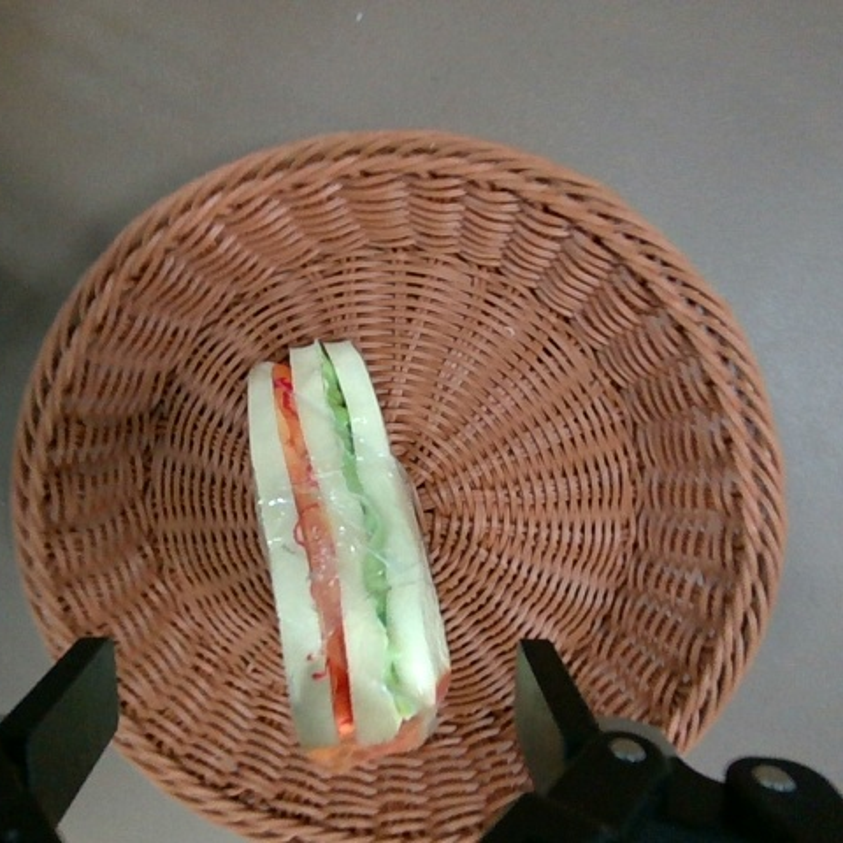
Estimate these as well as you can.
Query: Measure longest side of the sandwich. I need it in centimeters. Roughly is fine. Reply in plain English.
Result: Roughly 15 cm at its longest.
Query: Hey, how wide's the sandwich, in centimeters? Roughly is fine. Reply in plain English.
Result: Best guess: 5 cm.
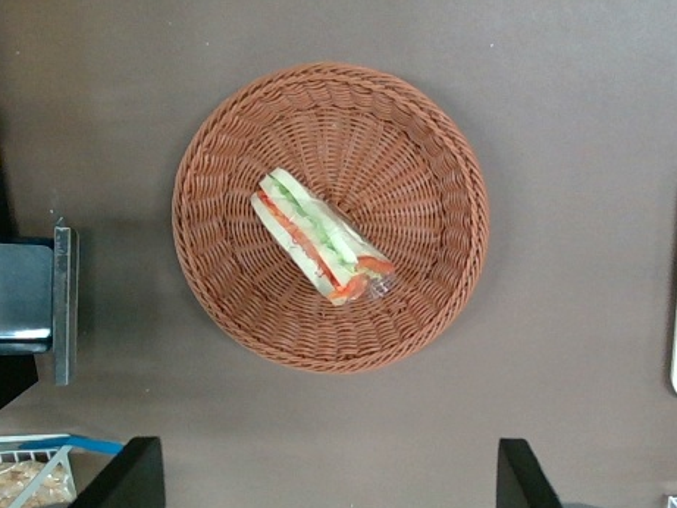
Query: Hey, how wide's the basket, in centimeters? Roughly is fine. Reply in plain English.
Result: Best guess: 29 cm.
